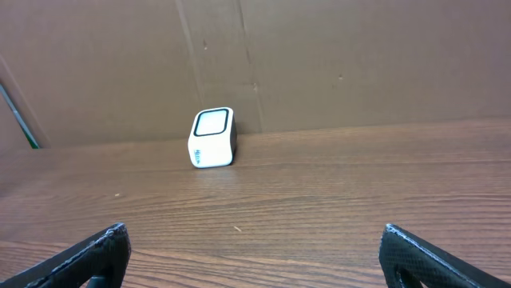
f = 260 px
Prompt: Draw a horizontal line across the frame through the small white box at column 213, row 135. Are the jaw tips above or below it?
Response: below

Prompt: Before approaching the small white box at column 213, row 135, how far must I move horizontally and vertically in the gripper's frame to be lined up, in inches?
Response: 3.3 in left; 5.4 in down

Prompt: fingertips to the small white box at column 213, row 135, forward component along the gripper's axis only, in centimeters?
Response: 41.7 cm

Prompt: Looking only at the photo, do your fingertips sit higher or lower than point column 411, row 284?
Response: higher

